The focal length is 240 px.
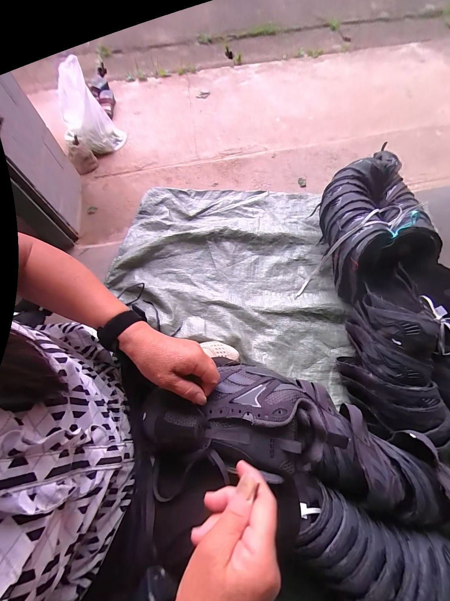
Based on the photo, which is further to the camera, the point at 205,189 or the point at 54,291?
the point at 205,189

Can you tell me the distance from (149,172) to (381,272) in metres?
0.961

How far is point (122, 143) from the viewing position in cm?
109.3

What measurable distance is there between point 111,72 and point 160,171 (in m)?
0.838

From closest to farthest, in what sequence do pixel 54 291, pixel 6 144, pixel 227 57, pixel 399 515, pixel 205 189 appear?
pixel 54 291
pixel 399 515
pixel 6 144
pixel 205 189
pixel 227 57

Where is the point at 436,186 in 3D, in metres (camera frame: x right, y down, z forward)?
(0.931, -0.501, 1.066)

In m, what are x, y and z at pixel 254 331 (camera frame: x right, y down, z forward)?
(0.094, 0.101, 0.787)

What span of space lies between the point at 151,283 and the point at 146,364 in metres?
0.565

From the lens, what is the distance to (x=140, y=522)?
0.298m

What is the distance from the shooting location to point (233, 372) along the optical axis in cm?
35.4

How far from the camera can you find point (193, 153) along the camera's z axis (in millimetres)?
1091

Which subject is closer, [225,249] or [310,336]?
[310,336]

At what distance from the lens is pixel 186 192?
97.3 cm

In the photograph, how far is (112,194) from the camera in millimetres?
975

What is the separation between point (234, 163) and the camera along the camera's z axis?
3.473 feet

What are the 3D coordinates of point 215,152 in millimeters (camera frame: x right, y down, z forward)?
(-43, -695, 1136)

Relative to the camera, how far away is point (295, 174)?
1.075 meters

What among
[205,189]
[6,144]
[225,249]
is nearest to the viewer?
[6,144]

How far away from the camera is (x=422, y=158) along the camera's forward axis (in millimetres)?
1102

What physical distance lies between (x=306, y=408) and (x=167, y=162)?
116.6 centimetres

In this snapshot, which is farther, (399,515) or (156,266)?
(156,266)

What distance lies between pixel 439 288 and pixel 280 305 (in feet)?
1.505

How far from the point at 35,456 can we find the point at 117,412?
0.438 ft
